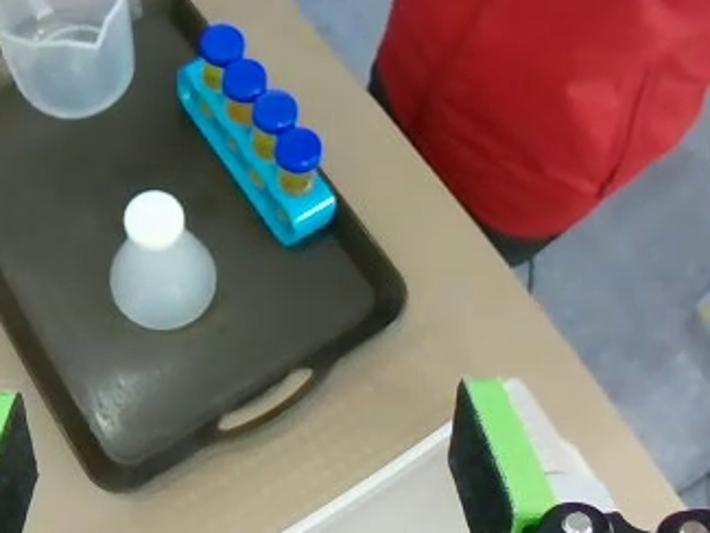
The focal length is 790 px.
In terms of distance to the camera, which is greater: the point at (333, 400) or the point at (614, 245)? The point at (614, 245).
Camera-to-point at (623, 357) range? Around 1.670 m.
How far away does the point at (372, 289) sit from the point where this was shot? Around 0.653 m.
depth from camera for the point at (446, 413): Around 0.634 m.
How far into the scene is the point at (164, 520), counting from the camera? Around 0.568 m.
